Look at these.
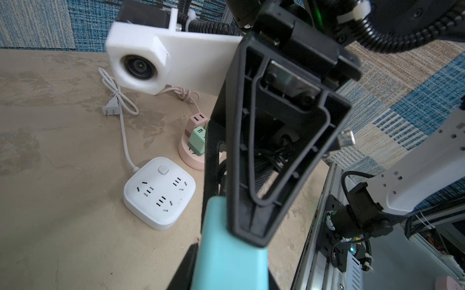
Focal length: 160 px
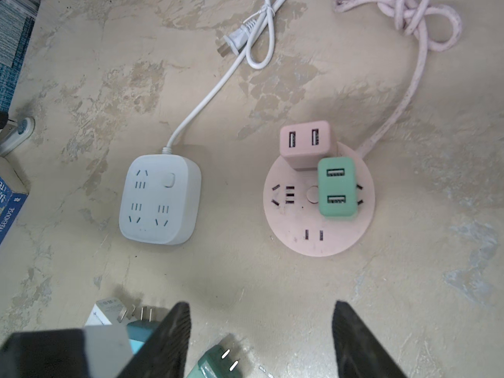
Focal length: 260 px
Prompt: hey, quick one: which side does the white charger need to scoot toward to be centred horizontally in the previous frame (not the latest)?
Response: Right

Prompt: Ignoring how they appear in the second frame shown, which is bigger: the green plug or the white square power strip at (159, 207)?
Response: The white square power strip

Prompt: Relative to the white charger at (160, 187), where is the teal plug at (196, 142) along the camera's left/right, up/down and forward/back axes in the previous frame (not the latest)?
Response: 0.049 m right / 0.071 m up / 0.061 m forward

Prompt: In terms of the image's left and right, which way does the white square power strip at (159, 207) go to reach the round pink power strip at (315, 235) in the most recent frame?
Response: Right

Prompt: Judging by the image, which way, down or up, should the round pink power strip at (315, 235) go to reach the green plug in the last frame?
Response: Up

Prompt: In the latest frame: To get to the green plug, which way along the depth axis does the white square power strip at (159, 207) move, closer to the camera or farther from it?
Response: Closer

